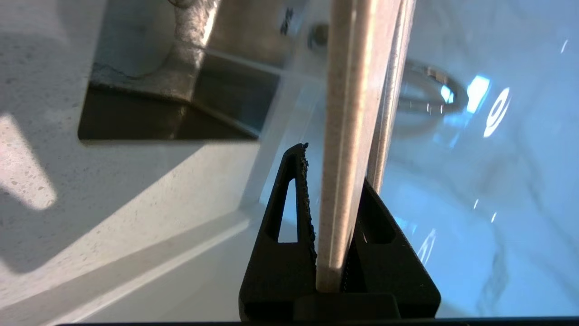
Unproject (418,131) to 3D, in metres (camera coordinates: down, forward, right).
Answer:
(-0.069, 0.628, 0.278)

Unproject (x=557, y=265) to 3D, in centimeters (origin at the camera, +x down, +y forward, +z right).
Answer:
(19.7, 55.9, 52.2)

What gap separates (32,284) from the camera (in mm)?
275

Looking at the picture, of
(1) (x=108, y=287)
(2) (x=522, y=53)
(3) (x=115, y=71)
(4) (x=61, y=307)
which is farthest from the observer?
(2) (x=522, y=53)

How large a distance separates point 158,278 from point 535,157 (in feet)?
2.286

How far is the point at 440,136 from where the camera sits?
61.5 cm

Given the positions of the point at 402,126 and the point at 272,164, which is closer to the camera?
the point at 402,126

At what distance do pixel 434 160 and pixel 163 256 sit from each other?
55.2cm

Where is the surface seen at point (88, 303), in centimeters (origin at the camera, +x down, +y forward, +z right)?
(14.7, 30.3, -21.0)

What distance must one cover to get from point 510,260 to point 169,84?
785 millimetres

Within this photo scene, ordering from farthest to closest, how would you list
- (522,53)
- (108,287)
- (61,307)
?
(522,53) > (108,287) > (61,307)

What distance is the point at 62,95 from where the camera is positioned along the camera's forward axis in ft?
0.754

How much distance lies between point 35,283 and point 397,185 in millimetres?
614

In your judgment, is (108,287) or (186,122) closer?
(108,287)

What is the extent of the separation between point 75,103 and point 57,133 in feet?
0.093

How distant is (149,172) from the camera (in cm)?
35.5

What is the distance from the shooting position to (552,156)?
550 mm

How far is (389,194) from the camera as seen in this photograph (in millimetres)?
653

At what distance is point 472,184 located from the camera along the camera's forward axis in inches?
23.69

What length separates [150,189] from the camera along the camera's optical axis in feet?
1.210

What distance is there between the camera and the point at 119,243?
35.8cm

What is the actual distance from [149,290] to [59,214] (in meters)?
0.150

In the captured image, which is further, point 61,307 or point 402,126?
point 402,126
